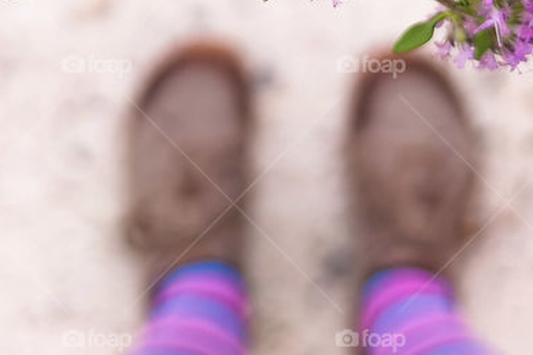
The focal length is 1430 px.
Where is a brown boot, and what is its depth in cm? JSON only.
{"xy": [191, 162], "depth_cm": 101.5}
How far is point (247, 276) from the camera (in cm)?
103.3
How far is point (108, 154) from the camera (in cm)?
103.3
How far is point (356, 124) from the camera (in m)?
1.046
